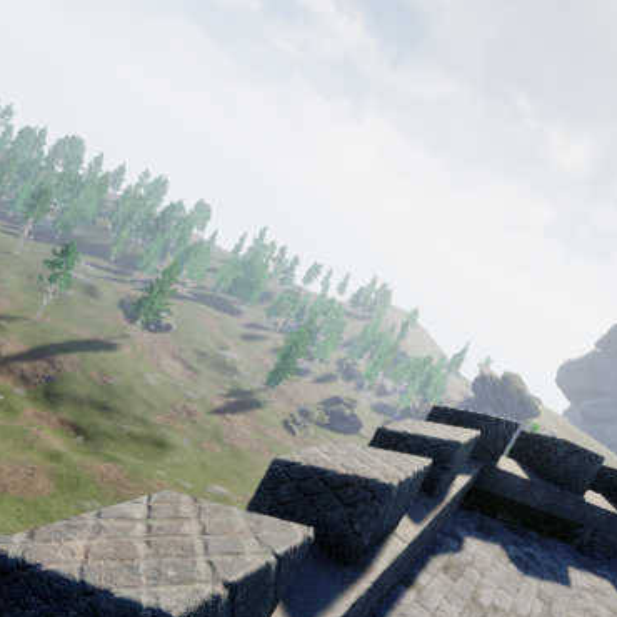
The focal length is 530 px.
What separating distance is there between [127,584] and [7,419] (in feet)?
220

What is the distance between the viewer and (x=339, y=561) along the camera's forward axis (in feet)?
16.9

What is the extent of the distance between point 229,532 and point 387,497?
1.98 meters

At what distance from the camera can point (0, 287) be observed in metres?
87.5

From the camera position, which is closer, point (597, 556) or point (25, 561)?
point (25, 561)

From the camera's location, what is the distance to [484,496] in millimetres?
10657

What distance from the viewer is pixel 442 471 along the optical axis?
7531mm

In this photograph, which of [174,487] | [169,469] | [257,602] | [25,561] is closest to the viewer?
[25,561]

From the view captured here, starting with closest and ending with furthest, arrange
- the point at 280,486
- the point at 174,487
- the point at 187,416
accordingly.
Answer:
the point at 280,486, the point at 174,487, the point at 187,416

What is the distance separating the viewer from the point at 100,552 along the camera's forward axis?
315 cm

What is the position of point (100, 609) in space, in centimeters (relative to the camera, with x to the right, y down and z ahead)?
(-93, 140, 273)

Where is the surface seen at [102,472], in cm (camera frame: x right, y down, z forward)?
(-1861, 1551, 5486)

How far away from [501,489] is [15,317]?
80496mm

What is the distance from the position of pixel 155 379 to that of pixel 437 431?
258 ft

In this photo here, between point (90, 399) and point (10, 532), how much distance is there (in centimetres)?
3257

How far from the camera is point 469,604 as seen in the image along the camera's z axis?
7.48 metres

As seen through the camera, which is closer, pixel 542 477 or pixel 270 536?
pixel 270 536

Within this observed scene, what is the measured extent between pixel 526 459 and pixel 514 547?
256 centimetres

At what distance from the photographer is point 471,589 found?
7.82 meters

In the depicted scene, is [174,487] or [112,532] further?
[174,487]

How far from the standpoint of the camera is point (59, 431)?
65126 millimetres

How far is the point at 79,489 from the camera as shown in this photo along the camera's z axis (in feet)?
169

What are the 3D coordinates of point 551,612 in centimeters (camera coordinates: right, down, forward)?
(397, 495, 824)
